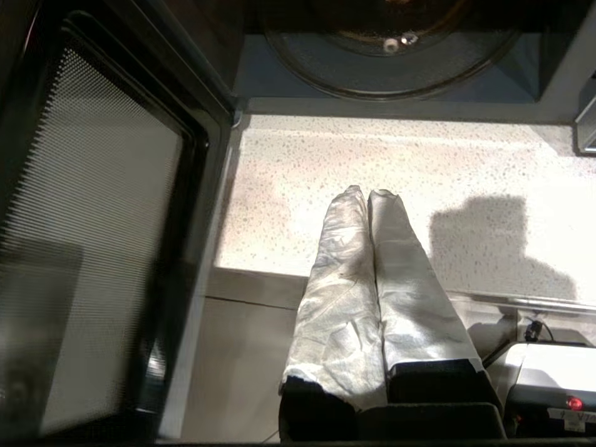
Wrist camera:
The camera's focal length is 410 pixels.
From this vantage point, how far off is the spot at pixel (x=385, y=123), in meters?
about 0.447 meters

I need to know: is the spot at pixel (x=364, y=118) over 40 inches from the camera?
no

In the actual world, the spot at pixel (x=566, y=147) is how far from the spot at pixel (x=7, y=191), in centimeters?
about 47.3 centimeters

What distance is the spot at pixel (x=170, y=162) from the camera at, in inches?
about 16.2 inches

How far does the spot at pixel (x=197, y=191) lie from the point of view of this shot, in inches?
about 17.4 inches

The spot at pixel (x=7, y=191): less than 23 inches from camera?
yes

